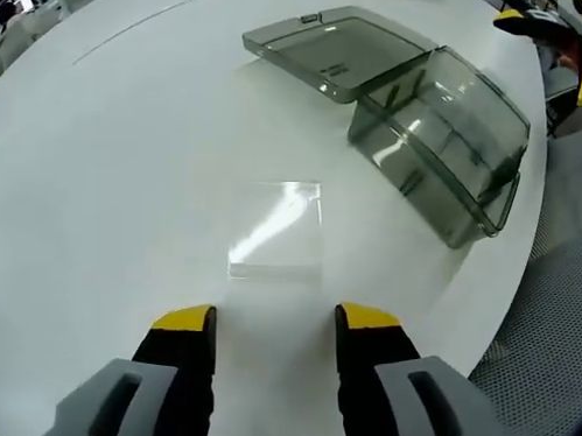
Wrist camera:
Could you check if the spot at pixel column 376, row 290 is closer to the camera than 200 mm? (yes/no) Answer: Yes.
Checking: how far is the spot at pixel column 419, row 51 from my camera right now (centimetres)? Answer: 17.9 cm.
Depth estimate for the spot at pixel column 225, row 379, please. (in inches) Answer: 4.3 in.
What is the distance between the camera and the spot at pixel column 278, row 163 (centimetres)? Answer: 15.5 cm.
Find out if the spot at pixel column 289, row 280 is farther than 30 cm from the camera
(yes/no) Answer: No.
